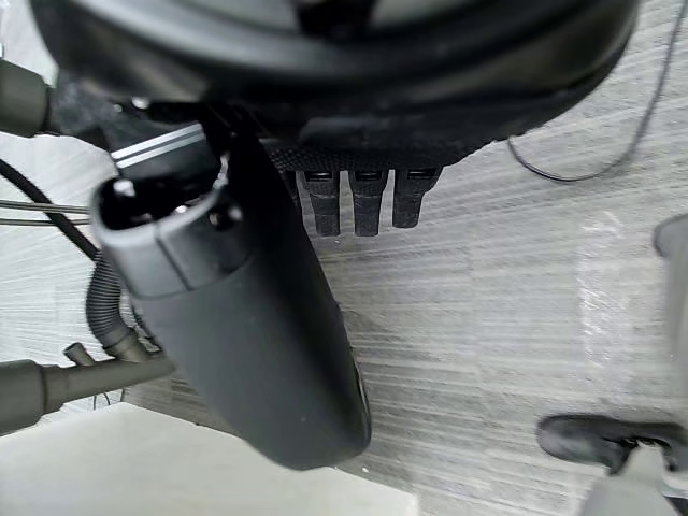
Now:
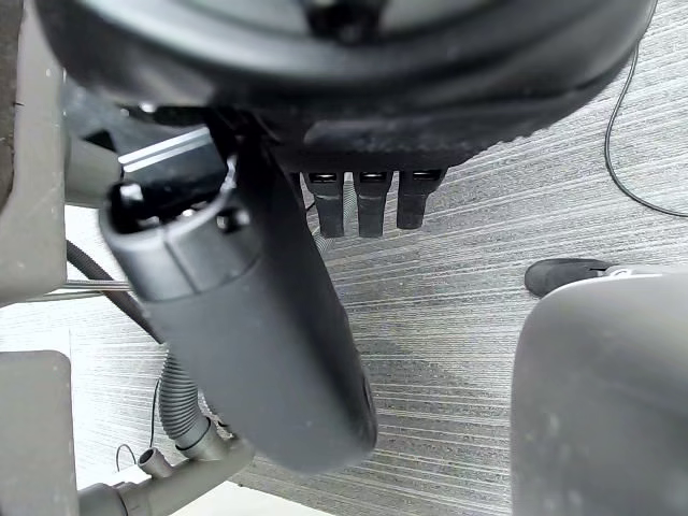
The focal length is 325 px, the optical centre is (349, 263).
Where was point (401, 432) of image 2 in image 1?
hidden
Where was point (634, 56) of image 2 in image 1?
hidden
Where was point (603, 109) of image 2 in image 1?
hidden
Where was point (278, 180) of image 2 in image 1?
on the gripper
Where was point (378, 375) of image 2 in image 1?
hidden
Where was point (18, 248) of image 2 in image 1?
out of view
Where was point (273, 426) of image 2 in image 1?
on the gripper
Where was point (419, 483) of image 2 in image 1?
hidden
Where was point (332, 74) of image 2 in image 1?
on the gripper
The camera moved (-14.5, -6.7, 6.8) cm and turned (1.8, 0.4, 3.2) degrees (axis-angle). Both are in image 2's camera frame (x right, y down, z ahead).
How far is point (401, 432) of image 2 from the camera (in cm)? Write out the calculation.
In image 1: hidden, so can't triangulate
Depth ~ 66.6 cm
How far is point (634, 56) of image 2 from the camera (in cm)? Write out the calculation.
In image 1: hidden, so can't triangulate
Depth ~ 47.7 cm
